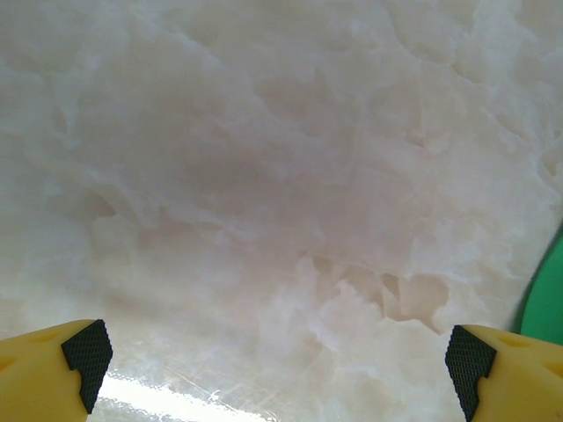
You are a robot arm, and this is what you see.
> If I drew a straight line from the green paper near (x=548, y=300) to the spot at (x=179, y=355), how long would it be?
A) 0.10 metres B) 0.19 metres
B)
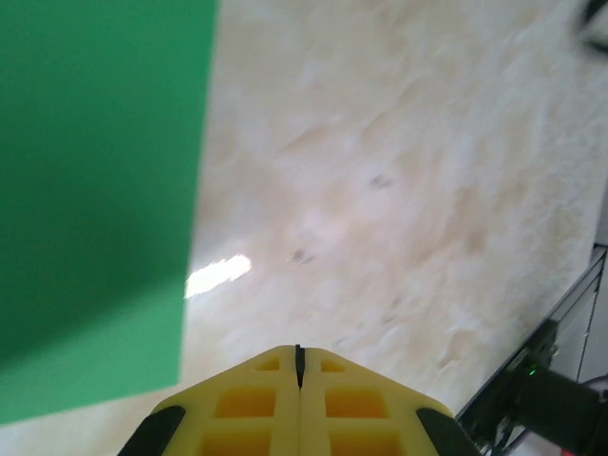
> If I drew a straight line from the sheet near (x=95, y=190) to the tabletop near (x=399, y=190), how long would it be?
A) 0.13 metres B) 0.07 metres C) 0.24 metres D) 0.45 metres
A)
